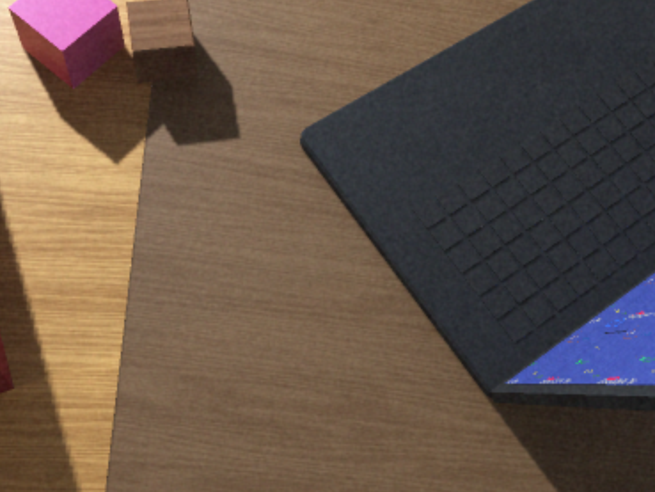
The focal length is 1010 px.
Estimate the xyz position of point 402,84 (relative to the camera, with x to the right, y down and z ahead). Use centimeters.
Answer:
(5.4, -11.5, 71.8)

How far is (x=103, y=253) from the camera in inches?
26.32

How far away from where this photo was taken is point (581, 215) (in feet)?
2.260

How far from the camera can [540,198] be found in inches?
27.23

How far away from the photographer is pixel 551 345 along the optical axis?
65.4 cm

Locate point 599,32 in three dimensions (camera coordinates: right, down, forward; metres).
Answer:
(0.206, -0.161, 0.748)

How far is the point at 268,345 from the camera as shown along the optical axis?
0.654 meters

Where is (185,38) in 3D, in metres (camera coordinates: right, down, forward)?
(-0.095, -0.140, 0.684)

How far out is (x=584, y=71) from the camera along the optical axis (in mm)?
734

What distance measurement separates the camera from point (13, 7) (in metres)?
0.674

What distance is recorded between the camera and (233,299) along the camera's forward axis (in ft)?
2.178

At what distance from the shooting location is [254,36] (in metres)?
0.738
